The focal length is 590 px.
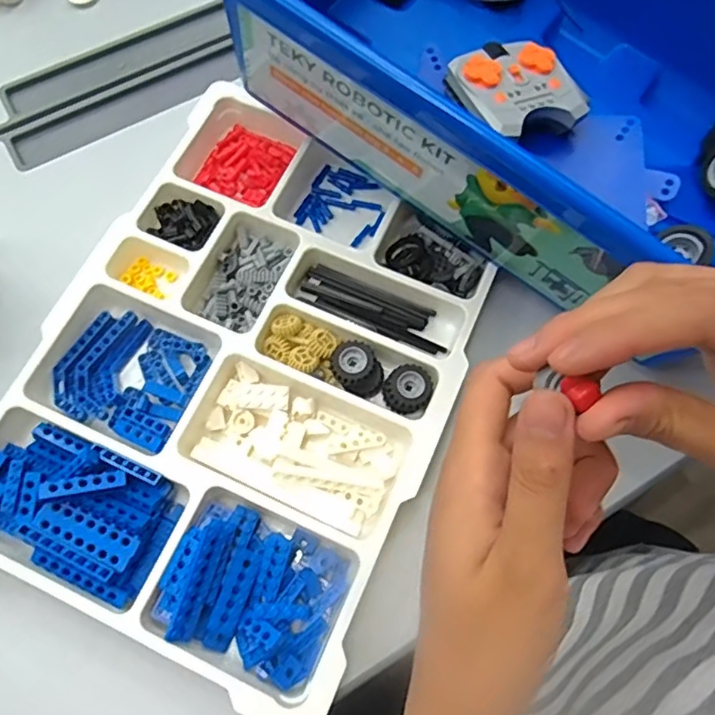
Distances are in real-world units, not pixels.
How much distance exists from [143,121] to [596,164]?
0.356 metres

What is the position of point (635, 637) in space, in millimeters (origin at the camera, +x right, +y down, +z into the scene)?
(136, 137, 290)

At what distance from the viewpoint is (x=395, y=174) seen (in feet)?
1.275

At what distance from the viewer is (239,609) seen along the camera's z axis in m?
0.345

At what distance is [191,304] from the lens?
402 millimetres

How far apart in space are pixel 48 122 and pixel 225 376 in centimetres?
28.2

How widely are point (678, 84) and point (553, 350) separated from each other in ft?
1.328

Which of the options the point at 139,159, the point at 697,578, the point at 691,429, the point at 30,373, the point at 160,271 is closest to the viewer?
the point at 691,429

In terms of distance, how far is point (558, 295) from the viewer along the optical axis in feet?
1.273

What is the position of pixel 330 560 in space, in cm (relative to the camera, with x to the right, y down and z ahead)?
(-1.6, 12.5, 36.0)

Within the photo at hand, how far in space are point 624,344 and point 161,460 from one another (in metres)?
0.278

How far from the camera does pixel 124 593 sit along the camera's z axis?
345mm

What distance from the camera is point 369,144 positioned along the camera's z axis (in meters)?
0.377

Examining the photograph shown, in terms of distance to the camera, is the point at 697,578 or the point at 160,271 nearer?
the point at 697,578

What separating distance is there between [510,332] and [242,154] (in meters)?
0.250

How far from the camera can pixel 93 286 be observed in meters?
0.399

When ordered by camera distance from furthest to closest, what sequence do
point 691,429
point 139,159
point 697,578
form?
1. point 139,159
2. point 697,578
3. point 691,429

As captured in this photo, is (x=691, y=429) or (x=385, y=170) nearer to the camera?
(x=691, y=429)

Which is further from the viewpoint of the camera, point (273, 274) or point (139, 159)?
point (139, 159)

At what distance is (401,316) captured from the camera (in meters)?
0.416

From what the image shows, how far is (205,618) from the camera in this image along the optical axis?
342 mm

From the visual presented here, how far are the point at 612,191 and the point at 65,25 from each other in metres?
0.487

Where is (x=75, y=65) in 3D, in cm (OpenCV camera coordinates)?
(-24.0, -24.9, 49.8)
